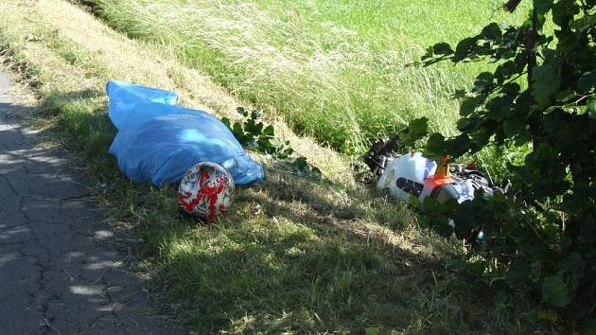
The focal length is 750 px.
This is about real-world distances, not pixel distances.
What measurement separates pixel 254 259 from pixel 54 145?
2648mm

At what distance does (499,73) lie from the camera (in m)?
4.02

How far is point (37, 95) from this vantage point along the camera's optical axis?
7.40 metres

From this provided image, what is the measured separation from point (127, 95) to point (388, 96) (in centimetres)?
288

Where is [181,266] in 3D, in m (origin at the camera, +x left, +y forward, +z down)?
(0.68, 4.41, 0.58)

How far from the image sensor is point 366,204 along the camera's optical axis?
5551 millimetres

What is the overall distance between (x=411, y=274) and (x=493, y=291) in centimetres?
47

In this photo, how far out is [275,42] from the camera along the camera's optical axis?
30.1 ft

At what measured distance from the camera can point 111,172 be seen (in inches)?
224

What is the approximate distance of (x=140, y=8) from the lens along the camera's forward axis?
10148 mm

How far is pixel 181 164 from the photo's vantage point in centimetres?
532

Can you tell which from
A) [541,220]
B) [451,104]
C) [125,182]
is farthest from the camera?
[451,104]

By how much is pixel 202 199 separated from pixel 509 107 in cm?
200

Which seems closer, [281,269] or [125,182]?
[281,269]

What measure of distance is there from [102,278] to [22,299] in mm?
465

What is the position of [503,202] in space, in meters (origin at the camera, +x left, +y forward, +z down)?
(-1.11, 4.08, 0.19)

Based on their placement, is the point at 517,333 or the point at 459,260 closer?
the point at 517,333

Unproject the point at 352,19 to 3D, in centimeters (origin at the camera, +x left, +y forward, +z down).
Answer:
(-96, 1328, -261)

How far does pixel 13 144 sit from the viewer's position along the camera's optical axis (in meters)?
6.27

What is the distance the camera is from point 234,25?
938 centimetres

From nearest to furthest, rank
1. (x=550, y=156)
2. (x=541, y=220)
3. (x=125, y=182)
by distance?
1. (x=550, y=156)
2. (x=541, y=220)
3. (x=125, y=182)

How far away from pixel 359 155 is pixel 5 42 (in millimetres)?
4367
